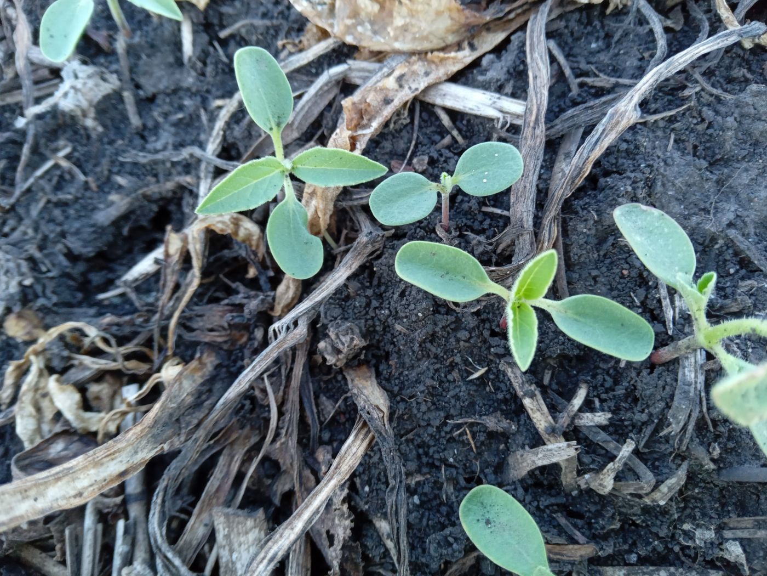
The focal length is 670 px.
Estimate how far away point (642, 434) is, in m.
0.146
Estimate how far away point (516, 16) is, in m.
0.174
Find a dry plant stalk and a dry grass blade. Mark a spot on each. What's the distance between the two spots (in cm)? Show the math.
Dry plant stalk: pixel (541, 420), depth: about 15.0 cm
Dry grass blade: pixel (393, 98), depth: about 17.1 cm
Difference in the image plane: about 8.4 cm
Depth difference = 17.1 - 15.0 = 2.1 cm
Total distance = sqrt(difference in the image plane^2 + depth difference^2) = sqrt(8.4^2 + 2.1^2) = 8.7 cm
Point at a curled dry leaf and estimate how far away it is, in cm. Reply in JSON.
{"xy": [34, 405], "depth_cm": 16.4}
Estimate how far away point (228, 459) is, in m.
0.163
